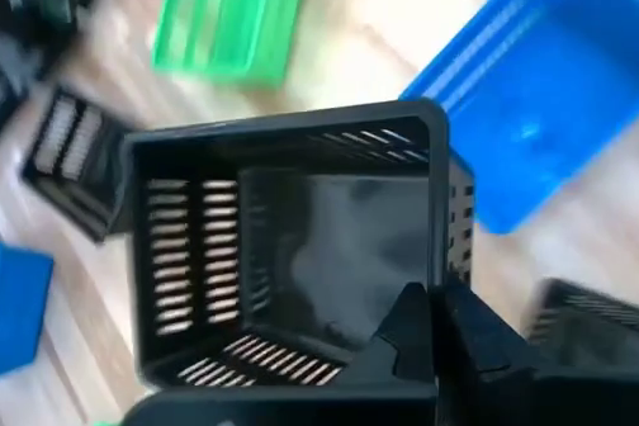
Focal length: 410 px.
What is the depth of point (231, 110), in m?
0.414
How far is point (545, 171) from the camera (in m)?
0.299
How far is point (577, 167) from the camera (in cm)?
29.3
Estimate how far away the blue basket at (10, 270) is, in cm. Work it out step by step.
Physical size ≈ 13.2 cm
Opposite edges: (12, 249), (12, 369)
Apparent size = 369 - 249 = 120 px
Depth = focal length * physical size / apparent size = 410 * 13.2 / 120 = 45.1 cm
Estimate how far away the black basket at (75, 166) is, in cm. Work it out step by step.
Physical size ≈ 12.1 cm
Opposite edges: (63, 212), (115, 116)
Apparent size = sqrt((115 - 63)^2 + (212 - 116)^2) = 109 px
Depth = focal length * physical size / apparent size = 410 * 12.1 / 109 = 45.5 cm
